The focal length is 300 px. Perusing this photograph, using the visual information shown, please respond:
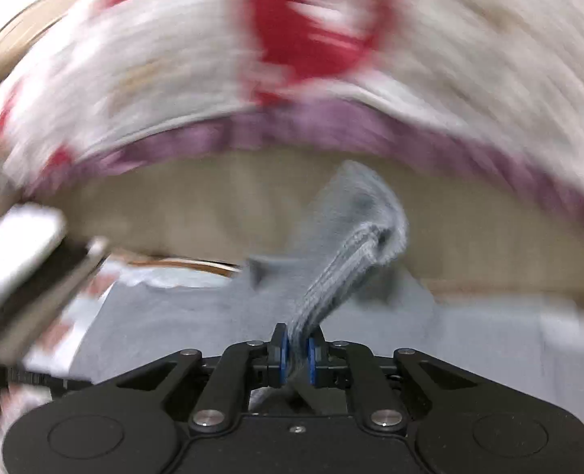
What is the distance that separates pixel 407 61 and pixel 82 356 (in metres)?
0.50

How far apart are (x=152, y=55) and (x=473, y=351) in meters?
0.56

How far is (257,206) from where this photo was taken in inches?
16.88

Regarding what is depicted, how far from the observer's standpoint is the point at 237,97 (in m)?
0.34

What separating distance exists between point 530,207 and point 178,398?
392mm

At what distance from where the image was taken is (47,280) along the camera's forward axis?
380 millimetres

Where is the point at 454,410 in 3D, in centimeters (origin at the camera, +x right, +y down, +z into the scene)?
(3.6, 3.8, 5.1)

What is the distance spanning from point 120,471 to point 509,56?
1.240 feet

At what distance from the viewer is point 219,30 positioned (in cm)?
30.1

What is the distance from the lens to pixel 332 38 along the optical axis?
0.819 ft

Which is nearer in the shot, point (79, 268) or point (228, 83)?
point (228, 83)

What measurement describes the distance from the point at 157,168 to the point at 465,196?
1.504 feet

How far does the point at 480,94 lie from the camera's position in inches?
9.42

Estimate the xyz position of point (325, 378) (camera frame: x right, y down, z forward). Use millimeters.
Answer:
(11, 46, 90)

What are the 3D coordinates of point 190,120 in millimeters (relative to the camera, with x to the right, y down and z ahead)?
(-140, -164, 380)

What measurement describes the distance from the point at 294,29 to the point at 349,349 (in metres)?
0.31

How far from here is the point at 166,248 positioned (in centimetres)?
54.0

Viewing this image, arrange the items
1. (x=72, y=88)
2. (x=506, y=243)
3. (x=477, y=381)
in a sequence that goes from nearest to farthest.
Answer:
(x=477, y=381)
(x=506, y=243)
(x=72, y=88)

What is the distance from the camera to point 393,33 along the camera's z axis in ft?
0.79

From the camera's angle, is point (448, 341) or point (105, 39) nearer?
point (448, 341)

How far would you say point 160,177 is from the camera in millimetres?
466

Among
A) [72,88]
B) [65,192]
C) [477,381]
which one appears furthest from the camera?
[65,192]

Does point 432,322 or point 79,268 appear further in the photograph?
point 79,268
